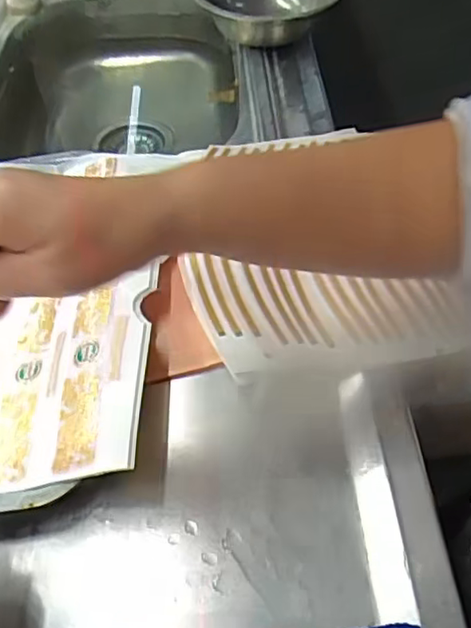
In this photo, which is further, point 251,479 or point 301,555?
point 251,479

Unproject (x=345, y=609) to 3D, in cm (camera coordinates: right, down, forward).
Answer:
(5.9, 15.9, 31.2)

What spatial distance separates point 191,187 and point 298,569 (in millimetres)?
214

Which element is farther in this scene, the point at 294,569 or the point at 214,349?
the point at 214,349

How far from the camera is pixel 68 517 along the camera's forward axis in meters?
0.361

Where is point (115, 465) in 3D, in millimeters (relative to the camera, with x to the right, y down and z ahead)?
(-68, 87, 339)

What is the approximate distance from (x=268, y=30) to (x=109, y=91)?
11.90 inches

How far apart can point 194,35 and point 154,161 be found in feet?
1.580

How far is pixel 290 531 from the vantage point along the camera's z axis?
343 mm

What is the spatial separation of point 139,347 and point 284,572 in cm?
17.1

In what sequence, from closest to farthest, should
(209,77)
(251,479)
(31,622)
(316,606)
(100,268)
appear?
1. (100,268)
2. (316,606)
3. (31,622)
4. (251,479)
5. (209,77)

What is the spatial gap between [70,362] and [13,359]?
5.8 centimetres

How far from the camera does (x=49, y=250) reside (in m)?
0.264

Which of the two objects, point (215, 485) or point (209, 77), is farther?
point (209, 77)

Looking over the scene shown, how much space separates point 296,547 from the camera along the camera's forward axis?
0.336 meters

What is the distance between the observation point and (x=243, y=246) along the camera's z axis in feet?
1.052

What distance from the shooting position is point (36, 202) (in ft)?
0.866

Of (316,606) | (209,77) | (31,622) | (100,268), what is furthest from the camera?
(209,77)

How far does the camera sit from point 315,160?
32.3 cm

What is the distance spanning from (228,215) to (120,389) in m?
0.140

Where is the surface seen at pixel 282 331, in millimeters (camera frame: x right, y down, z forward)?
(33, 13, 419)

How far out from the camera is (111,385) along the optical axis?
382mm

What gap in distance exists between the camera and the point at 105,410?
0.370 metres
